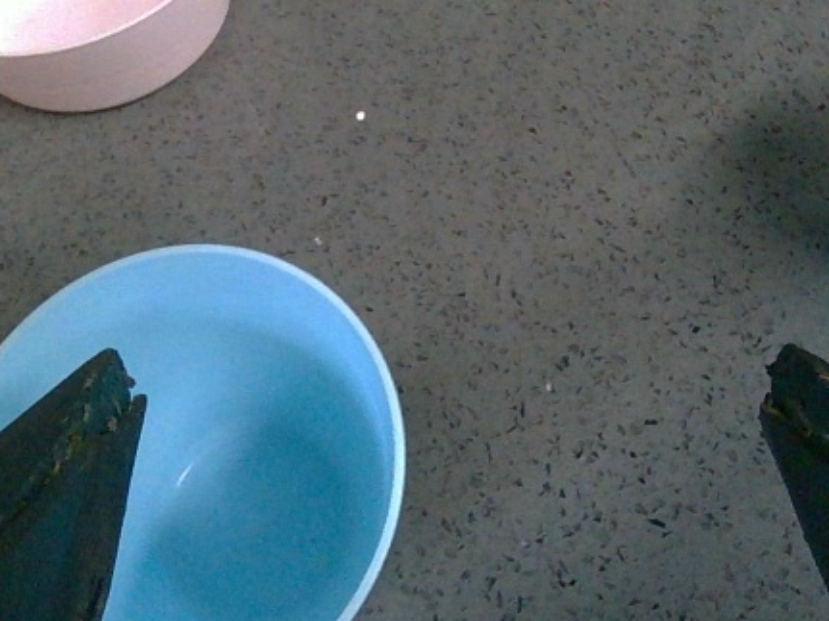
<question>Teleop check — nudging the hand 0.03 m forward, would it still be short of the blue cup near (254, 477)? (Y/N)</question>
<answer>Y.</answer>
<question>Before approaching the blue cup near (254, 477), how far must I move horizontally and vertically to be lined up? (Unit: m) Use signs: + is right and down.</question>
<answer>(-0.04, 0.10)</answer>
